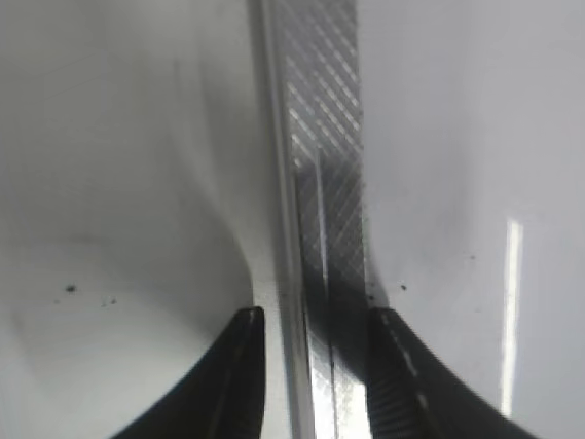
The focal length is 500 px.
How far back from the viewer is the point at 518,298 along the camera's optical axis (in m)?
0.133

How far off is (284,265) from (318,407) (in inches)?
1.47

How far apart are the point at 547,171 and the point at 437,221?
0.032 meters

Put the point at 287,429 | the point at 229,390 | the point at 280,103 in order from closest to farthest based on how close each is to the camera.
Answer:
1. the point at 229,390
2. the point at 280,103
3. the point at 287,429

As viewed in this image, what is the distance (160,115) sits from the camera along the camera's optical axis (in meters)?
0.103

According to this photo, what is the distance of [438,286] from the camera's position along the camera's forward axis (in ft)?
0.415

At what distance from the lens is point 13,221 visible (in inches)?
4.05

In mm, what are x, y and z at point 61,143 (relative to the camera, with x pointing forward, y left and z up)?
(100, 45, 15)

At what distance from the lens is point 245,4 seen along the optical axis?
0.100 metres

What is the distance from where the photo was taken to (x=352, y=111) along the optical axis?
4.05 inches

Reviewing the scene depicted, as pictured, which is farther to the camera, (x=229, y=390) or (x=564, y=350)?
(x=564, y=350)

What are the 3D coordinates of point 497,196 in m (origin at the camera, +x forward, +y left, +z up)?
(0.123, -0.050, 0.006)

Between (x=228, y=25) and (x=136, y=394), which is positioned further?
(x=136, y=394)

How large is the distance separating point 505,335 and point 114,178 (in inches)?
4.18

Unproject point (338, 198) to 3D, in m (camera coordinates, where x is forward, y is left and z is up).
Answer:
(0.108, -0.010, 0.004)

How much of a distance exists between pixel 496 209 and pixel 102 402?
10.5 centimetres

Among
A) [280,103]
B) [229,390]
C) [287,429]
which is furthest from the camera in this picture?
[287,429]

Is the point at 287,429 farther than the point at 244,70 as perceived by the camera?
Yes

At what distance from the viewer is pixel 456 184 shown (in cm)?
12.1

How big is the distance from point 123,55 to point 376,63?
51mm

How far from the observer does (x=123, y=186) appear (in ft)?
0.347

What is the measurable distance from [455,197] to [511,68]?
3.2cm

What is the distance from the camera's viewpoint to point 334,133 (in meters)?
0.103
